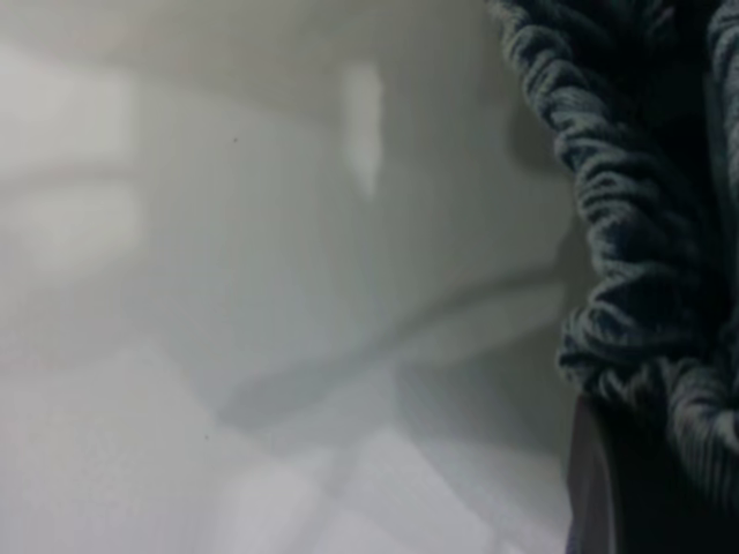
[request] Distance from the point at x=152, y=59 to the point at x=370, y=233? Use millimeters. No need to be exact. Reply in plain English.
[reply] I'd say 91 mm.
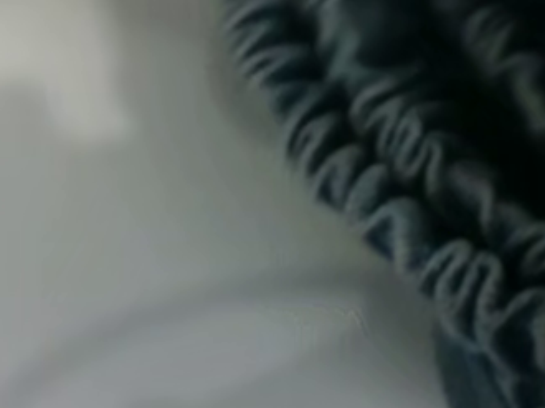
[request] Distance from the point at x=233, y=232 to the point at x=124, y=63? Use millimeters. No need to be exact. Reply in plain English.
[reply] I'd say 50 mm.
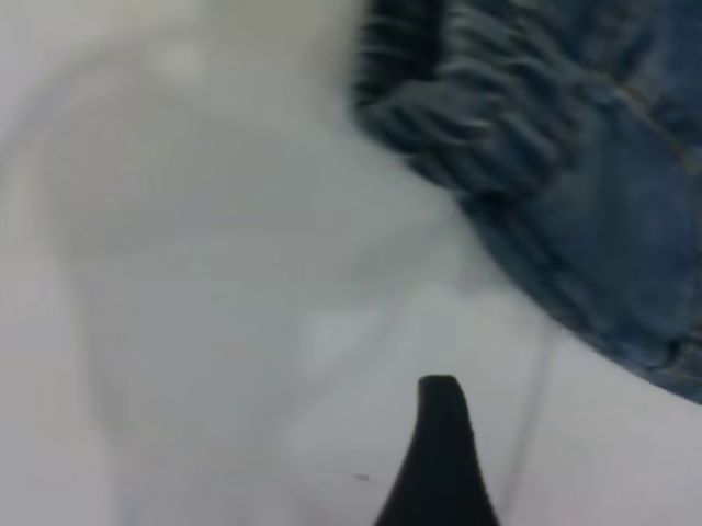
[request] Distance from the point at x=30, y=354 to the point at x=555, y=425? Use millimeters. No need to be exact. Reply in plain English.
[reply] I'd say 229 mm.
